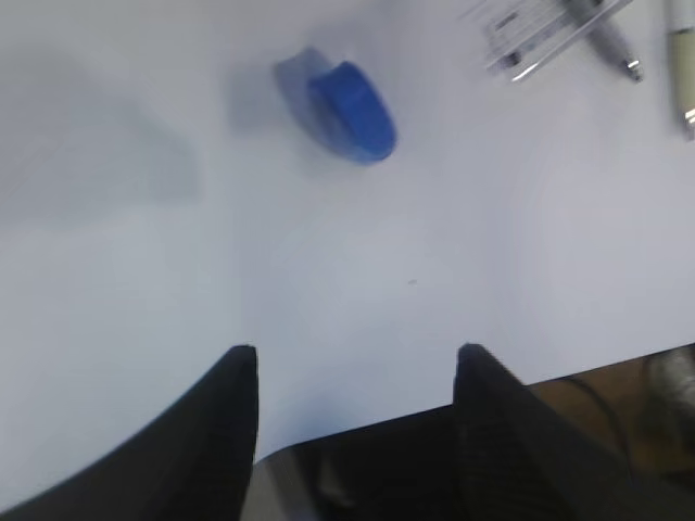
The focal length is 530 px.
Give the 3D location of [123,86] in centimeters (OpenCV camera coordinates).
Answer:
(-8.4, -5.8, 20.0)

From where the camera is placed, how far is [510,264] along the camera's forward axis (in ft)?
0.872

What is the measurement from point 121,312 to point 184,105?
0.087 meters

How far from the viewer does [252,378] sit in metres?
0.110

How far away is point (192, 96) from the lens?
0.208 metres

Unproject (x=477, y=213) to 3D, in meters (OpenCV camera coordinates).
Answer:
(0.061, -0.014, 0.254)

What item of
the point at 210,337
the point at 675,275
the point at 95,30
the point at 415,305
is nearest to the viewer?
the point at 95,30

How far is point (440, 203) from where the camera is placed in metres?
0.248

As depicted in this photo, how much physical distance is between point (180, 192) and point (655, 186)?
23.6 cm

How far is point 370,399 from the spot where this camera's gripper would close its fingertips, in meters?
0.147

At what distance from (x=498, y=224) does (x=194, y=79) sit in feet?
0.498

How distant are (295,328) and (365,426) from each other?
2.53 inches

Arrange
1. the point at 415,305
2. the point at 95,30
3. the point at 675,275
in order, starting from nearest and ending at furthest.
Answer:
the point at 95,30 → the point at 415,305 → the point at 675,275

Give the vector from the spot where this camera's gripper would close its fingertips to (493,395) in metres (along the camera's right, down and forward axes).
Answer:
(0.023, -0.005, -0.027)

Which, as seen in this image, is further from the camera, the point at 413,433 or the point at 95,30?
the point at 413,433

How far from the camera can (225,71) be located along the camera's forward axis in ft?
0.686

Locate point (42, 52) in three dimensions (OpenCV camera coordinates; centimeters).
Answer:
(-10.8, -6.7, 19.1)

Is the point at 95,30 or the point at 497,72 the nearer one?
the point at 95,30

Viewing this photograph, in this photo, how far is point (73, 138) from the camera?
0.654 ft

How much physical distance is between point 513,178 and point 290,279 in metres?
0.116

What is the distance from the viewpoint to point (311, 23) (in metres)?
0.215

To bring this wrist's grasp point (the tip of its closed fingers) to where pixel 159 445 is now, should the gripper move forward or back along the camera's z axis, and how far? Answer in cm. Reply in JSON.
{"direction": "back", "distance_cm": 4.1}

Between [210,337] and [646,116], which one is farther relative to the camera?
[646,116]

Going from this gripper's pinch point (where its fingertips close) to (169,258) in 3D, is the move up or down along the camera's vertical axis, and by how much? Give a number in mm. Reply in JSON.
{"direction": "up", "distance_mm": 25}

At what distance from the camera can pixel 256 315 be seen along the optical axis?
0.235 m

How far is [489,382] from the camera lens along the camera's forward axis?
0.321ft

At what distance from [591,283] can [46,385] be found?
0.852ft
